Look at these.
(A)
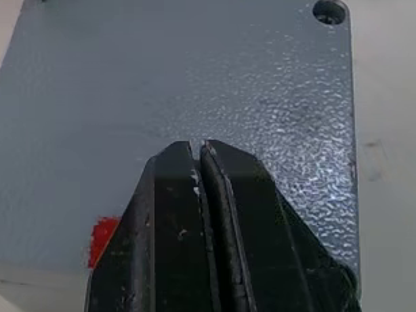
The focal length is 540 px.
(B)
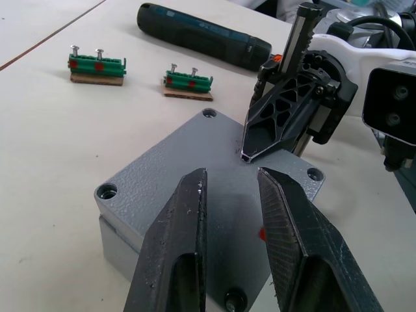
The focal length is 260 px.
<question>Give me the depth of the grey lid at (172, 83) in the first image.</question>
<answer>4.5 inches, roughly.</answer>
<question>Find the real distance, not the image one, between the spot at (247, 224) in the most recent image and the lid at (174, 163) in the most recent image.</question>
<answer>Straight line: 1.6 inches.</answer>
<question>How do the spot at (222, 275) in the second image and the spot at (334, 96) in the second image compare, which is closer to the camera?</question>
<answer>The nearer one is the spot at (222, 275) in the second image.</answer>
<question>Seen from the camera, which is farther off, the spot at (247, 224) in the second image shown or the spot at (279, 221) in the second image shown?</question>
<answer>That would be the spot at (247, 224) in the second image shown.</answer>
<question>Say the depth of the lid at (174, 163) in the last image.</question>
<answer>Looks like 4.4 inches.</answer>
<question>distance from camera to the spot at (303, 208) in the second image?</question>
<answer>Around 2.8 inches.</answer>
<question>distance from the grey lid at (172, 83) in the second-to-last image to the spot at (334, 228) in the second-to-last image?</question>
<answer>Close to 1.7 inches.</answer>
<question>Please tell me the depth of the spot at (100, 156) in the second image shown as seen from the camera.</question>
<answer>Depth: 7.2 inches.</answer>
